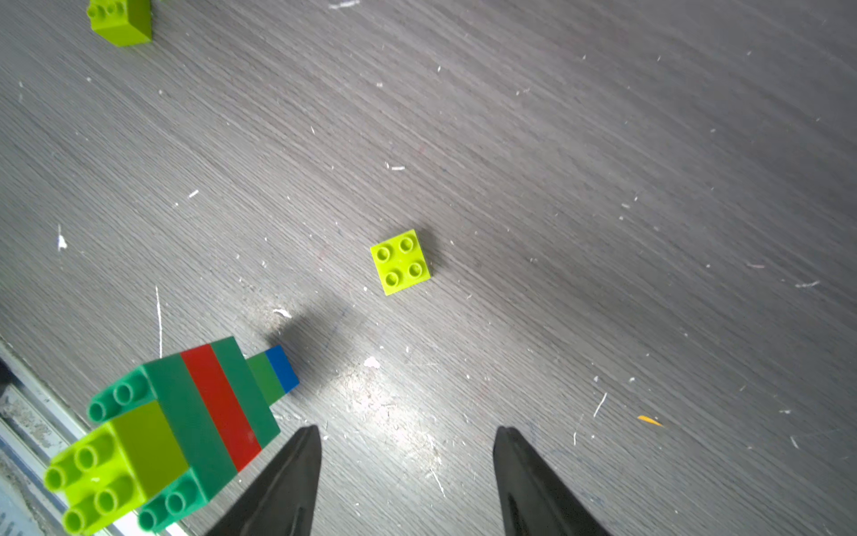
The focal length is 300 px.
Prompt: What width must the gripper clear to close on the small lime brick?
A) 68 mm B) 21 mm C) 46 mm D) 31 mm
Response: D) 31 mm

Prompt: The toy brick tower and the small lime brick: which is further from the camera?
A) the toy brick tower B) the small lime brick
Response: B) the small lime brick

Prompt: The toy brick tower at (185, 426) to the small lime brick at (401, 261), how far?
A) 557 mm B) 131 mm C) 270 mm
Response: B) 131 mm

